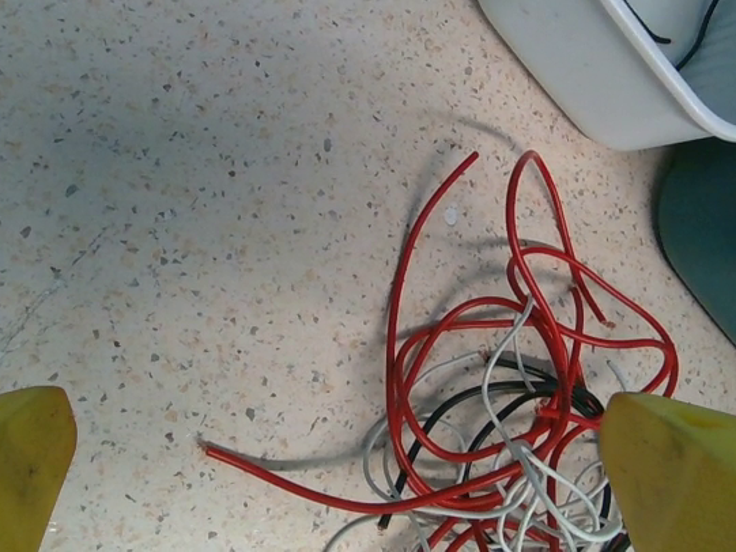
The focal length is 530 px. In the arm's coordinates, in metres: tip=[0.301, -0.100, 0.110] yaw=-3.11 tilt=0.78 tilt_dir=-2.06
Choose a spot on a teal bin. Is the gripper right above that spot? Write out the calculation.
Teal bin: pixel (710, 199)
Spot straight below the gripper: (211, 372)
Error right in the image ~ 0.225 m
Error up in the image ~ 0.075 m
Image right, in the arm's axes = (cos(yaw), sin(yaw)) = (cos(-3.11), sin(-3.11)) = (-1.000, -0.032)
Image up, in the arm's axes = (-sin(yaw), cos(yaw)) = (0.032, -1.000)
Move = error right * image right + error up * image up = 0.225 * (-1.000, -0.032) + 0.075 * (0.032, -1.000) = (-0.223, -0.082) m
Target = tip + move = (0.301, -0.100) + (-0.223, -0.082) = (0.078, -0.182) m
Length of the move = sqrt((-0.223)**2 + (-0.082)**2) = 0.238 m
Lined up (within 0.02 m)? 0.238 >= 0.02, so no
